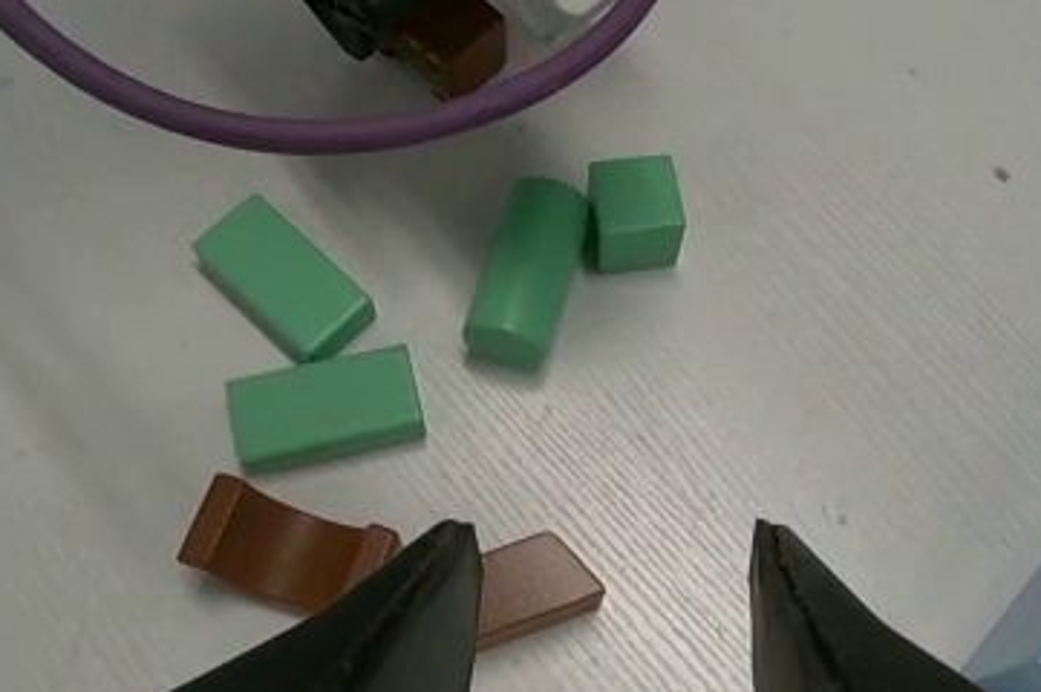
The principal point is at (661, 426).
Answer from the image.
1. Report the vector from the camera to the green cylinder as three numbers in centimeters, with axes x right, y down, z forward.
(-4.2, -5.9, 38.1)
